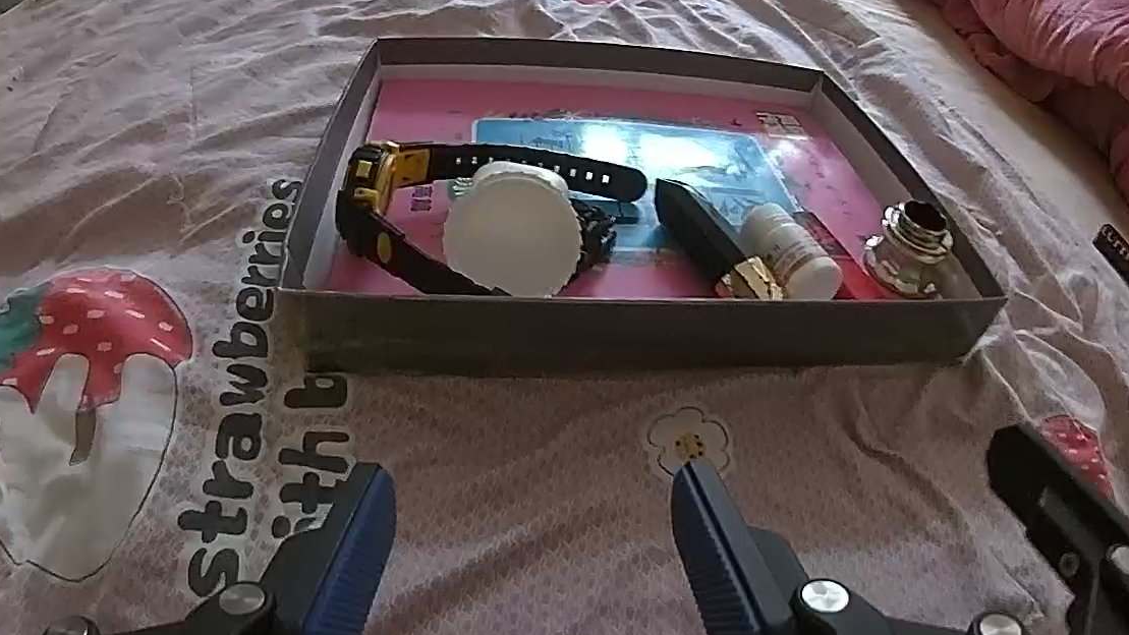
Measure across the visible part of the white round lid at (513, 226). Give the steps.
Physical span: about 4.9 cm
Edges: (452, 205), (580, 250)
Span in pixels = sqrt((580 - 452)^2 + (250 - 205)^2) = 136 px
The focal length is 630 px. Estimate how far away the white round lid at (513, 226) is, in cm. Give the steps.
Depth = focal length * physical span / span in pixels = 630 * 4.9 / 136 = 22.7 cm
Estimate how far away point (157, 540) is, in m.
0.159
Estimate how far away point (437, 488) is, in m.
0.193
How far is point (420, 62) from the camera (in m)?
0.361
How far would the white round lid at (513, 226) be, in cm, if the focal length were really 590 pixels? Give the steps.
Depth = focal length * physical span / span in pixels = 590 * 4.9 / 136 = 21.3 cm
